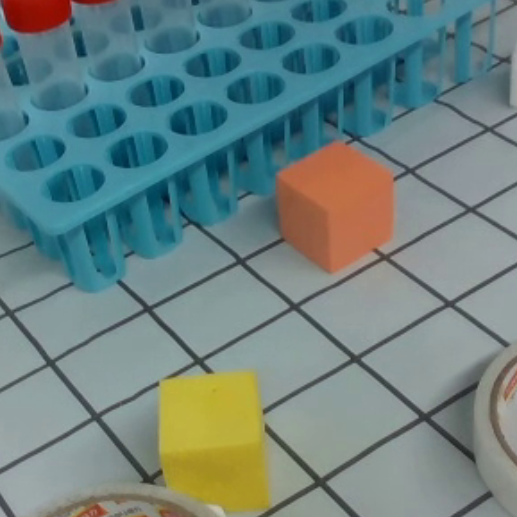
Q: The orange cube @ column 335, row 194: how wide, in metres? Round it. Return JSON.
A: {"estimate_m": 0.05}
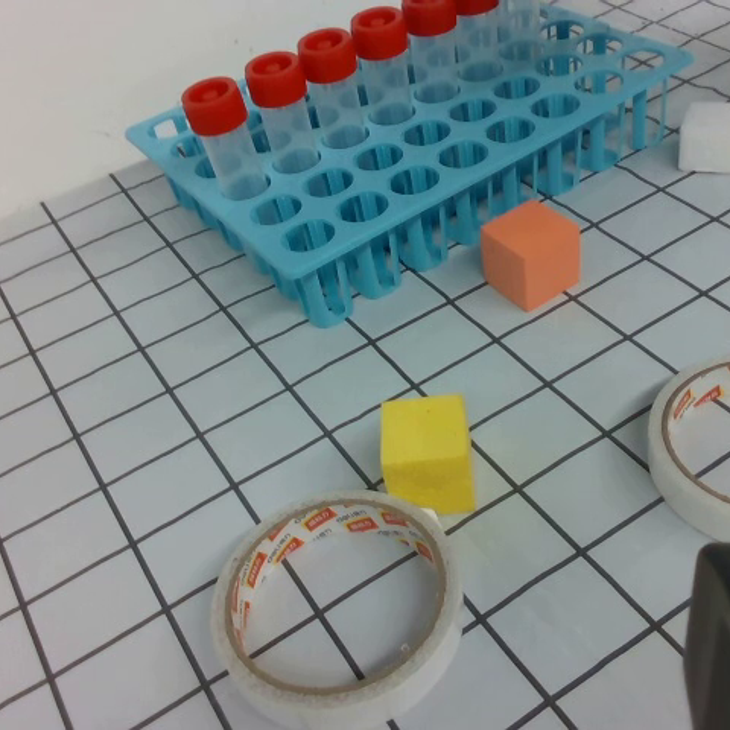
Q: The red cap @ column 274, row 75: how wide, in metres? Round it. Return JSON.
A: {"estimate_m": 0.03}
